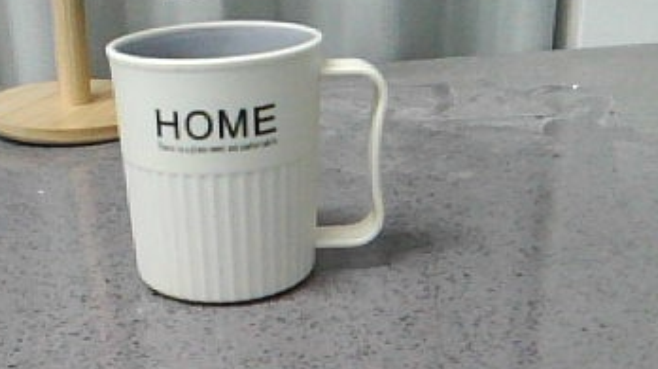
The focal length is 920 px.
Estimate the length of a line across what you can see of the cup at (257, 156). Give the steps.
Actual size ~ 11.2 cm
Edges: (239, 22), (277, 294)
Size in the image = sqrt((277 - 239)**2 + (294 - 22)**2) = 275 px
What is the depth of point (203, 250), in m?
0.348
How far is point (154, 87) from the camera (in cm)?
32.0
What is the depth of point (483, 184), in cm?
46.9
